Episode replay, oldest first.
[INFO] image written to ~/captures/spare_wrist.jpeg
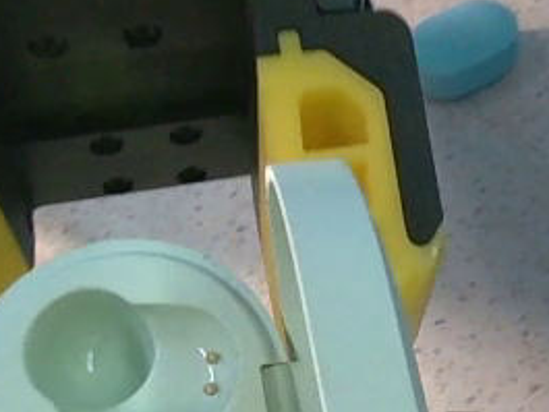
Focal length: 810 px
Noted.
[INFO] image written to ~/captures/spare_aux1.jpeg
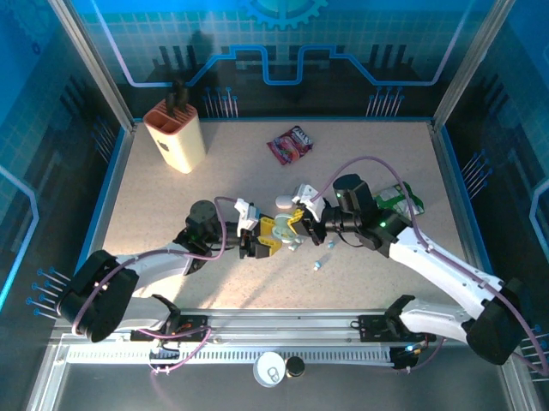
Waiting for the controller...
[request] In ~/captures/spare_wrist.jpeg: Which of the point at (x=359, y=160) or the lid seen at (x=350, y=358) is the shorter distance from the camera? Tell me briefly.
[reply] Looks like the lid seen at (x=350, y=358).
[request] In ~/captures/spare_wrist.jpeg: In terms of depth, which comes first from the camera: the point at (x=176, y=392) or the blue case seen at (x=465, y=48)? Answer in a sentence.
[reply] That's the point at (x=176, y=392).
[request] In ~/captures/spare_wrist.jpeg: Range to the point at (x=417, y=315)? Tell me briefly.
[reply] About 12.7 centimeters from the camera.
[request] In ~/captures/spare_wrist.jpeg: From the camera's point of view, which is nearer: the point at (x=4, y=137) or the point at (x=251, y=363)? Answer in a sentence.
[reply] That's the point at (x=251, y=363).
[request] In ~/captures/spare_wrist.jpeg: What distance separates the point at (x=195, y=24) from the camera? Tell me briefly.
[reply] Depth: 14.7 centimeters.
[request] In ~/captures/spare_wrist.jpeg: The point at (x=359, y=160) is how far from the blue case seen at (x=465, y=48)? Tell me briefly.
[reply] 27.4 centimeters
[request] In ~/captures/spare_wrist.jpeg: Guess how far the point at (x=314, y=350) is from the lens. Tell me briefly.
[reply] 6.9 centimeters or so.
